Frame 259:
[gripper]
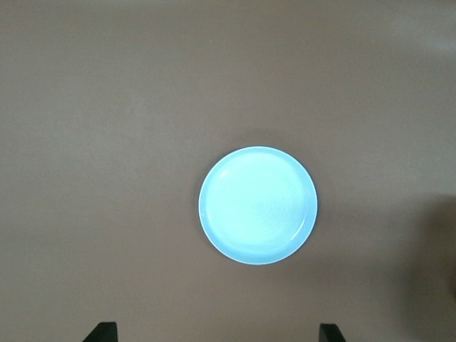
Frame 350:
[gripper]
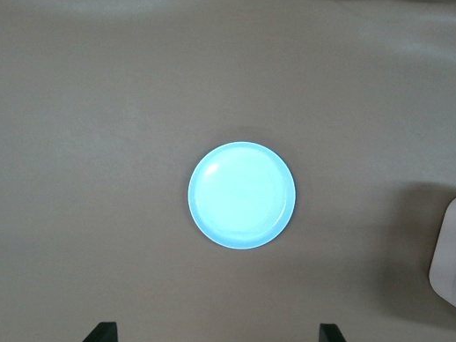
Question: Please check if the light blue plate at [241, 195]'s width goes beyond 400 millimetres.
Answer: no

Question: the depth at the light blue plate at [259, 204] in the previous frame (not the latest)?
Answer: 548 millimetres

